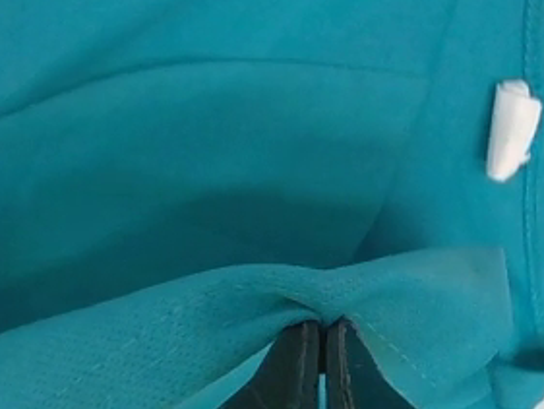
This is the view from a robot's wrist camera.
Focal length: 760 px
- depth from camera for the spot at x=318, y=136
A rough figure will do. Say it as you would aloud.
- two hundred twelve millimetres
- Tell me the distance from the camera to the spot at x=66, y=154. A rough figure will do. Say it as you would aloud.
- two hundred millimetres
- Give me the direct distance from the spot at x=41, y=175 to the spot at x=66, y=154. A rough figure will do. Say it as you would aloud.
- nine millimetres
- Camera distance of the spot at x=41, y=175? A rough figure will do. Say it as you would aloud.
- two hundred one millimetres
- what is distance of the spot at x=297, y=239 to the camera
A rough figure will do. Say it as you would aloud.
- two hundred twenty-two millimetres
